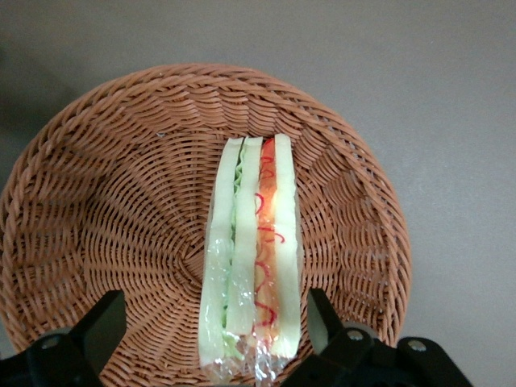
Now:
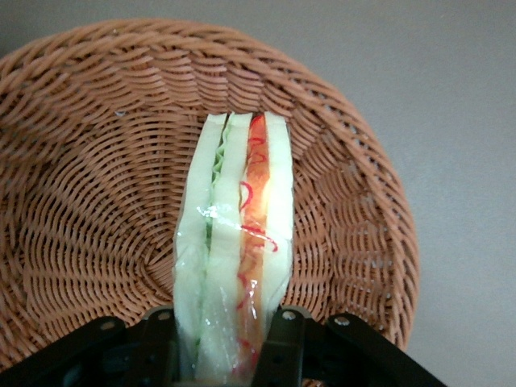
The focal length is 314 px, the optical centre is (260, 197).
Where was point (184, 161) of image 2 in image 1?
[213, 173]
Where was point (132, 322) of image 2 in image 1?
[171, 307]
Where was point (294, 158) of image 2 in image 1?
[305, 168]
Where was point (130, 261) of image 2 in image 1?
[169, 256]
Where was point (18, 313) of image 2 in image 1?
[81, 298]
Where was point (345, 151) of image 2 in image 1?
[346, 163]
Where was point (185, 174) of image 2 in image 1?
[213, 184]
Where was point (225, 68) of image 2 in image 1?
[246, 99]
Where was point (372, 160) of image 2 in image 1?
[368, 170]
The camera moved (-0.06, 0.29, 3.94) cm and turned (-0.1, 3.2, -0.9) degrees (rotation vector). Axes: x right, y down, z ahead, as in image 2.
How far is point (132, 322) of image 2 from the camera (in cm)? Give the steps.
In image 1: (171, 307)
Lens distortion: small
Corrected for the turn = (171, 307) rotated by (0.1, -3.2, 0.9) degrees = (150, 307)
Disparity in x = 150 - 132 = 18 px
Pixels from centre = 150 - 260 = -110 px
Depth = (focal length · move right - pixels from centre · move ahead) / disparity = (314 · (-0.06) - (-110) · 3.94) / 18 = (-18.84 - (-433.4)) / 18 = 414.56 / 18 = 23.0 cm
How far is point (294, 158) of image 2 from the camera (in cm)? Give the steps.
In image 1: (305, 168)
Lens distortion: small
Corrected for the turn = (305, 168) rotated by (0.1, -3.2, 0.9) degrees = (288, 168)
Disparity in y = 168 - 158 = 10 px
Pixels from centre = 168 - 197 = -29 px
Depth = (focal length · move down - pixels from centre · move ahead) / disparity = (314 · 0.29 - (-29) · 3.94) / 10 = (91.06 - (-114.26)) / 10 = 205.32 / 10 = 20.5 cm
